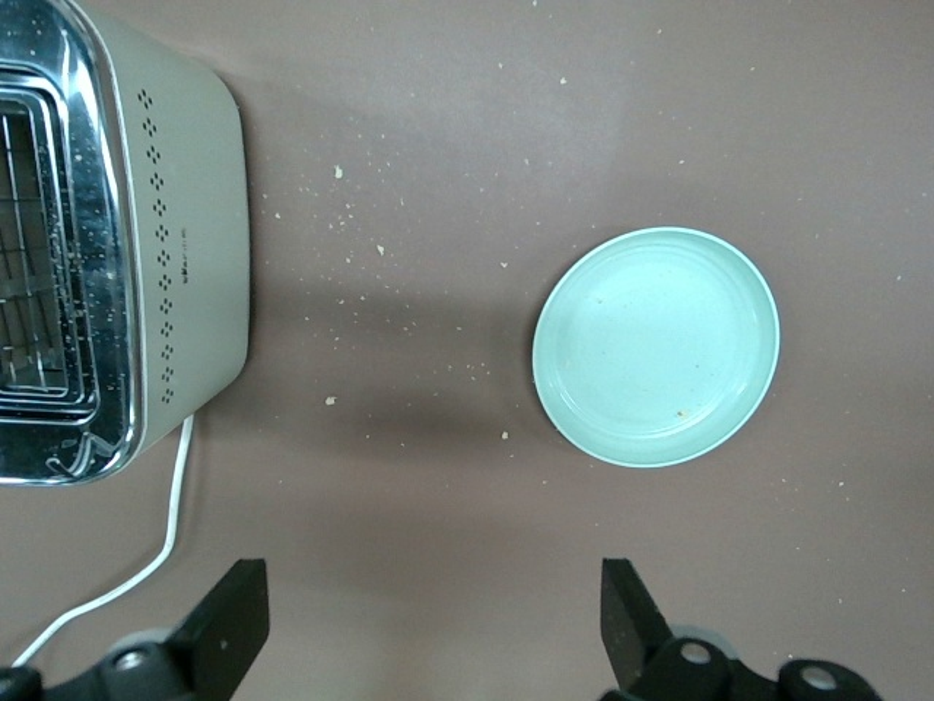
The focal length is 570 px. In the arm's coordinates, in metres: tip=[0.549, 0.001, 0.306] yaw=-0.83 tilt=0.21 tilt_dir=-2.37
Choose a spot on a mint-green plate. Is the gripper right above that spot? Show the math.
Mint-green plate: at (657, 343)
Spot straight below the gripper: (456, 322)
Gap right in the picture ≈ 0.166 m
Gap up in the picture ≈ -0.022 m
Picture right, in the arm's axes = (cos(yaw), sin(yaw)) = (cos(-0.83), sin(-0.83)) = (0.675, -0.738)
Picture up, in the arm's axes = (-sin(yaw), cos(yaw)) = (0.738, 0.675)
Move = gap right × picture right + gap up × picture up = 0.166 × (0.675, -0.738) + (-0.022) × (0.738, 0.675) = (0.096, -0.137) m
Goal = tip + move = (0.549, 0.001) + (0.096, -0.137) = (0.645, -0.136) m
Length of the move = √(0.096² + (-0.137)²) = 0.167 m
Lined up (within 0.02 m)? 0.167 ≥ 0.02, so no
